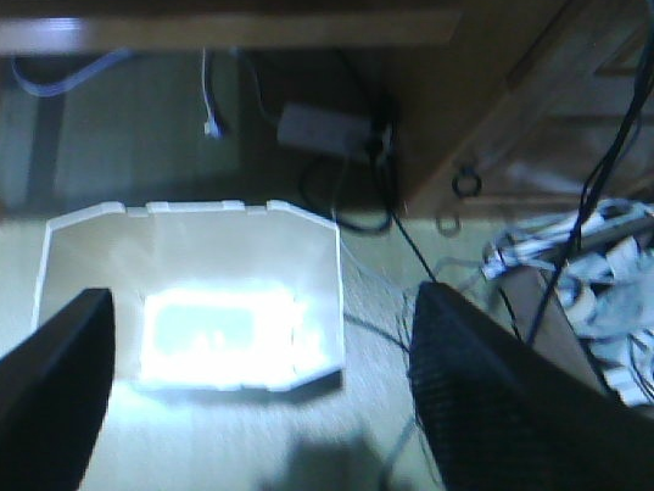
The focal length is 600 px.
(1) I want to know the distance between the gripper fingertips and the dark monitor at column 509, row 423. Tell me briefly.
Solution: The dark monitor at column 509, row 423 is located 52 mm from the end effector's fingertips.
